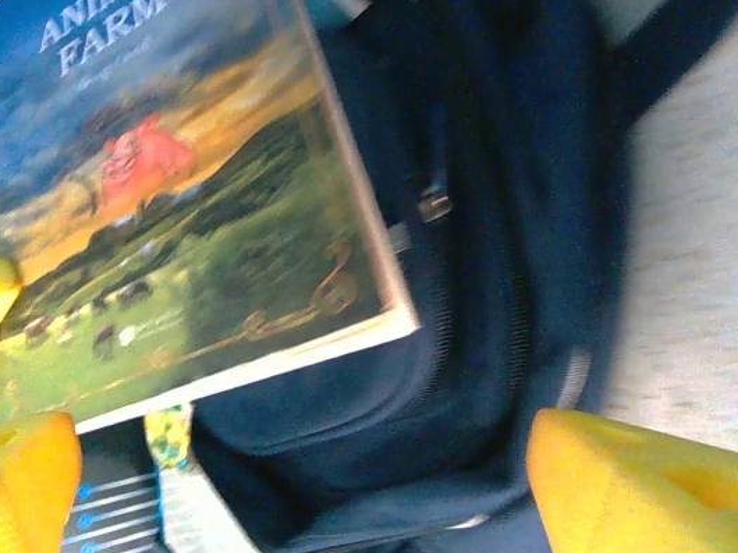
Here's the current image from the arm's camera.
By how much should the gripper move forward to bring its tips level with the backpack at (x=501, y=217)?
Options: 3.0 centimetres | 9.1 centimetres | 5.2 centimetres
=> 9.1 centimetres
How far should the end effector advance along its axis to be level with the book at (x=167, y=162)?
Options: 10.3 centimetres | 5.1 centimetres
=> 10.3 centimetres
Need to align with the backpack at (x=501, y=217): what's my horizontal and vertical correction?
Options: 6.5 centimetres left, then 0.0 centimetres up | 6.5 centimetres right, then 0.0 centimetres up
=> 6.5 centimetres right, then 0.0 centimetres up
The book at (x=167, y=162) is the target. How far do I shift sideways and vertically to align?
Options: 4.3 centimetres right, then 1.5 centimetres up | 4.3 centimetres left, then 1.5 centimetres up
=> 4.3 centimetres left, then 1.5 centimetres up
